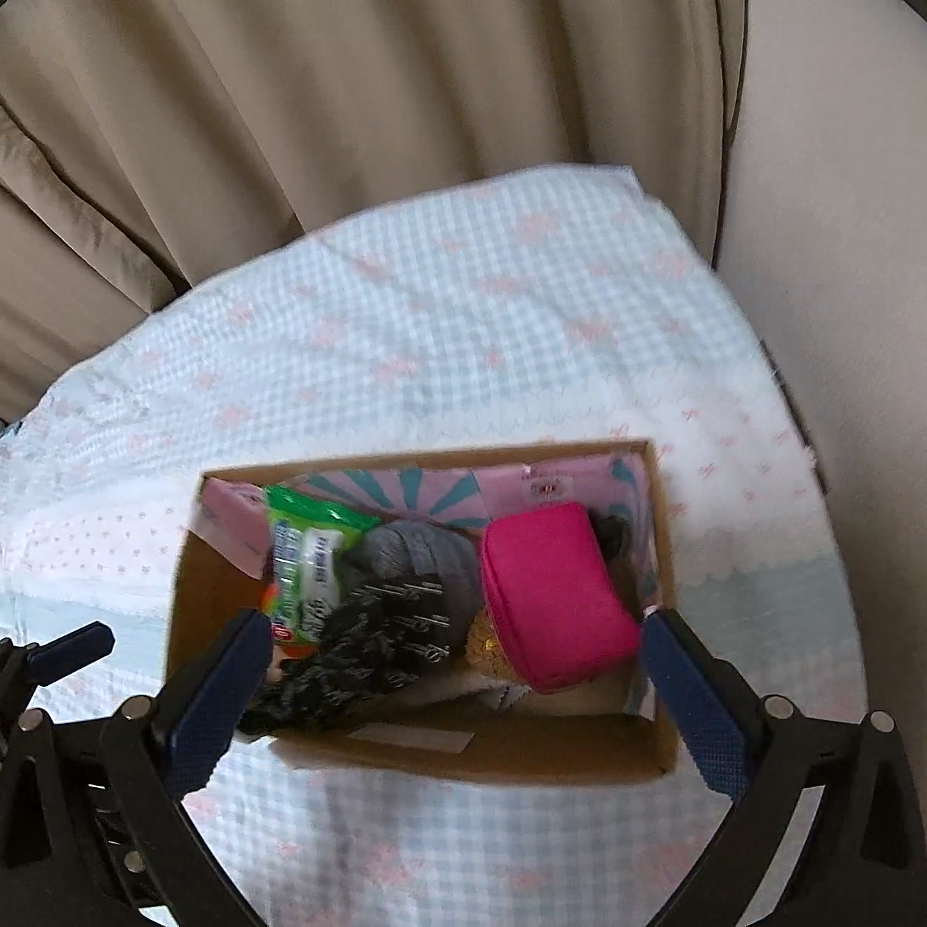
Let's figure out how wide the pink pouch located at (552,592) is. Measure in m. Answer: 0.064
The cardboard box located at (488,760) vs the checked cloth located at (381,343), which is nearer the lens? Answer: cardboard box
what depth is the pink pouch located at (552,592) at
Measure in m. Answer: 0.209
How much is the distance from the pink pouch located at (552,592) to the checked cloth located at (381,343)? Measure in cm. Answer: 32.0
